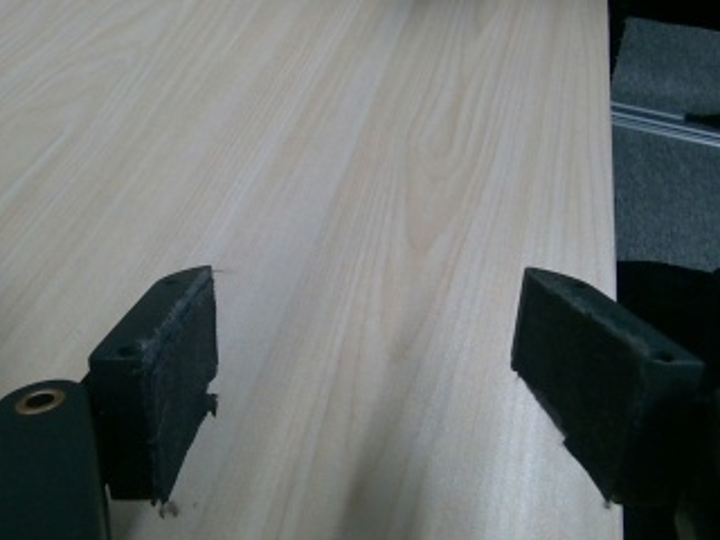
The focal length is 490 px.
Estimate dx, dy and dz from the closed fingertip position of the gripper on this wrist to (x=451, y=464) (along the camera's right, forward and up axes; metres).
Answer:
(0.024, 0.026, -0.047)

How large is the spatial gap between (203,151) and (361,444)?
13.5 centimetres

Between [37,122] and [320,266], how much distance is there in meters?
0.148

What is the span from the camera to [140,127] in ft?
0.684

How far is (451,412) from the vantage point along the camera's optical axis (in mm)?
148

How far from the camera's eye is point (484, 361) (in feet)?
0.519

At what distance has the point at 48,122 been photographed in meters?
0.206

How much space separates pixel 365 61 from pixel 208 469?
200 millimetres

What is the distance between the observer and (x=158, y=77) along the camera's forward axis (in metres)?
0.229

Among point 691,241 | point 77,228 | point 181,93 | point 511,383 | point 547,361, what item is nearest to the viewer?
point 547,361

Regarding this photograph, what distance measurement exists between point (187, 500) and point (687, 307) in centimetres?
30.8

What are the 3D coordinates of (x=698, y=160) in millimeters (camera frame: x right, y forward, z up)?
(807, 1224, 261)

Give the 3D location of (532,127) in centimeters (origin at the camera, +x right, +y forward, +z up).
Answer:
(7.7, 22.4, 6.4)

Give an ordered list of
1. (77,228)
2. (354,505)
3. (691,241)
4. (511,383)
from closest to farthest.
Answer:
(354,505)
(511,383)
(77,228)
(691,241)

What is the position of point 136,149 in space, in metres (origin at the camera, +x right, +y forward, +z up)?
(-0.095, 0.200, 0.051)

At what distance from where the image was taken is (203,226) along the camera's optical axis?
180 millimetres

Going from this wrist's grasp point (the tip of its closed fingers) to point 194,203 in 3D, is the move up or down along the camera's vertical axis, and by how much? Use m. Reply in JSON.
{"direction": "up", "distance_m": 0.033}

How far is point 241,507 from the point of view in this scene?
129 mm

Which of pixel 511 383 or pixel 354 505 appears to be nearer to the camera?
pixel 354 505

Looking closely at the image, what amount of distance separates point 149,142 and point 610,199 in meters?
0.192

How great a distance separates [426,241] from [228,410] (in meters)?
0.092

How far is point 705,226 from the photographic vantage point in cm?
110.9

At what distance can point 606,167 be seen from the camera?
0.212 m

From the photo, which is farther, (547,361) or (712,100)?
(712,100)

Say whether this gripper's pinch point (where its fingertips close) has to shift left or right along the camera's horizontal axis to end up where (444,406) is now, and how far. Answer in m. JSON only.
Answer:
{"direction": "right", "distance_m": 0.024}

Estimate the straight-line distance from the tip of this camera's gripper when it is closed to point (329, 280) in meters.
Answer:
0.059

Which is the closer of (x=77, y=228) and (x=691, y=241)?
(x=77, y=228)
